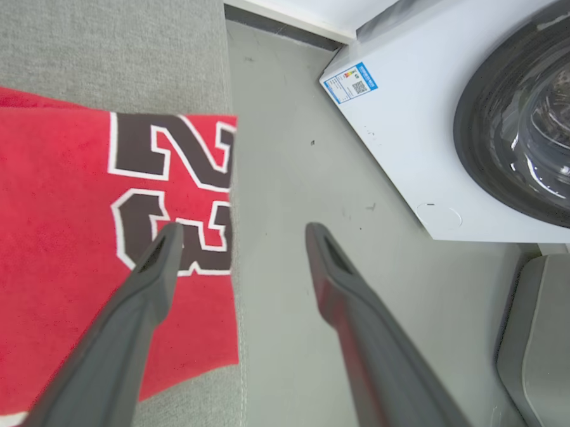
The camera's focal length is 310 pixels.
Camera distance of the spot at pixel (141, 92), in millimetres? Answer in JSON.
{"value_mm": 166}
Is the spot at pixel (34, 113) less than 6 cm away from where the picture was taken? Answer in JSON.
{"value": false}
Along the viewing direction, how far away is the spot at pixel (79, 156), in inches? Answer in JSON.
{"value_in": 5.1}
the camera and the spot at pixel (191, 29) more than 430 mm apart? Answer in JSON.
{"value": false}
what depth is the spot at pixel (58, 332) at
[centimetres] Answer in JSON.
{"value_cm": 12.4}
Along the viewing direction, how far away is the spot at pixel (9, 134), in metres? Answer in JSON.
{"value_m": 0.113}
